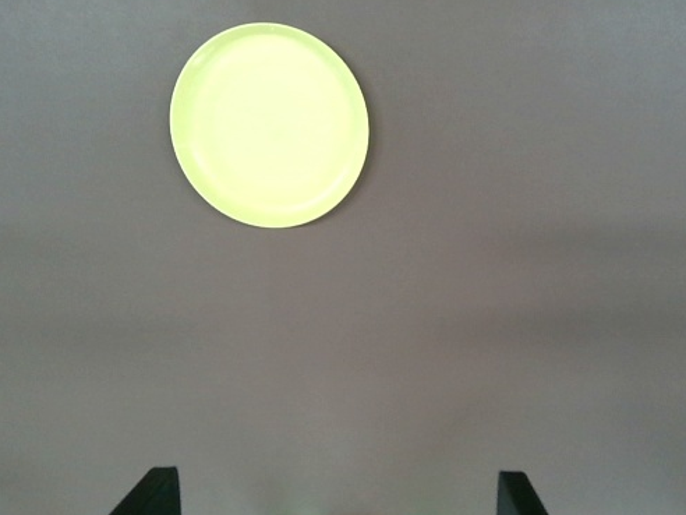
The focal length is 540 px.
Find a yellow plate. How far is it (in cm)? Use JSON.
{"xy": [269, 126], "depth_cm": 51.3}
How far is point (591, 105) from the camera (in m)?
0.512
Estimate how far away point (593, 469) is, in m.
0.644
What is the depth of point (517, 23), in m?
0.489
